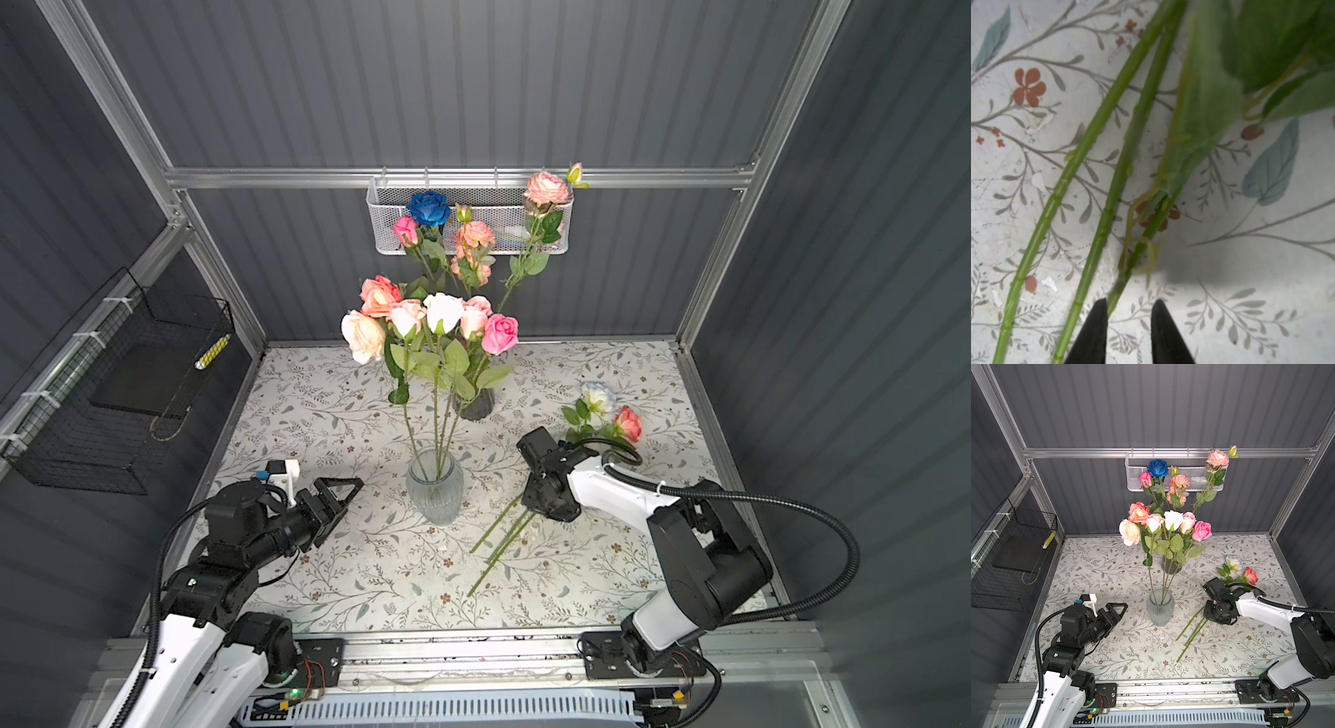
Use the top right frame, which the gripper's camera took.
EE-frame delta to the loose flowers at 1047,214: 4 cm to the left / 3 cm up / 3 cm forward
